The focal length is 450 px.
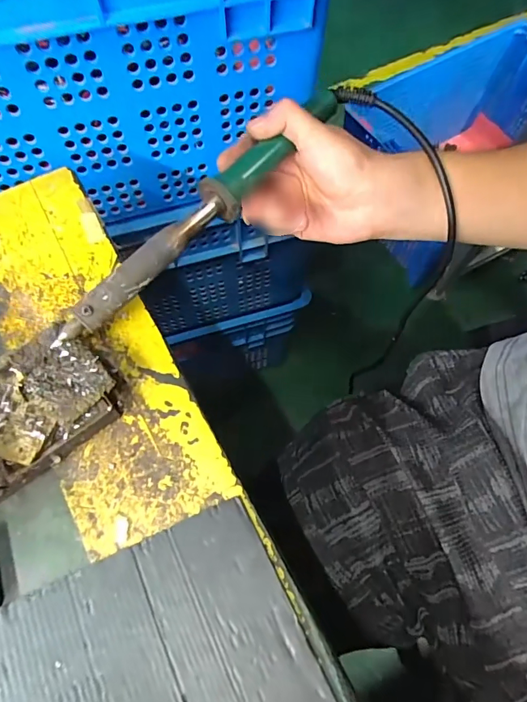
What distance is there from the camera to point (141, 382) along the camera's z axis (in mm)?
284

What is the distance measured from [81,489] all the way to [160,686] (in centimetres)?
10.8

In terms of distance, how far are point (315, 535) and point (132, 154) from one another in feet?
1.278

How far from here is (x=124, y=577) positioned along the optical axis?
0.237 m

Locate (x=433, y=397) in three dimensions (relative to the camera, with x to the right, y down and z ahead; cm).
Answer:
(14.5, 4.0, 38.1)

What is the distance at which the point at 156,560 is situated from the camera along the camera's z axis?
0.239 m

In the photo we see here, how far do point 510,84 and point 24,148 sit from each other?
1288mm

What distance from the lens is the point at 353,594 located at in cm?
33.7

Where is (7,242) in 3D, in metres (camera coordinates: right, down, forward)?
(-0.189, -0.081, 0.329)

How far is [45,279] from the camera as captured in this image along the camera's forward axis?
315 mm

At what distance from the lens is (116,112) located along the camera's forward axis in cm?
39.7

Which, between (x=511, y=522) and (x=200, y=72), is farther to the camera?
(x=200, y=72)

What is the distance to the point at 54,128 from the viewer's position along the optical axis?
1.293ft

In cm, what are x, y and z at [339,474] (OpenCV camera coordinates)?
(6.3, 10.3, 37.0)

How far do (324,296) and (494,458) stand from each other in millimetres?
720

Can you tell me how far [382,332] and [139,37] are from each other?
2.854ft

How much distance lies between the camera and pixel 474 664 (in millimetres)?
323

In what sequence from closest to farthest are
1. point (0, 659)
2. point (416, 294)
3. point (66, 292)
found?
point (0, 659)
point (66, 292)
point (416, 294)

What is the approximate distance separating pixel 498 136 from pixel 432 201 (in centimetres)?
126.2

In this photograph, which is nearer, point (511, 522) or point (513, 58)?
point (511, 522)

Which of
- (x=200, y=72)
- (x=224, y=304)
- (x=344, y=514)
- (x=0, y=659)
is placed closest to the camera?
(x=0, y=659)

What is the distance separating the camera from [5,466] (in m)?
0.252

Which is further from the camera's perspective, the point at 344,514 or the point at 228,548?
the point at 344,514
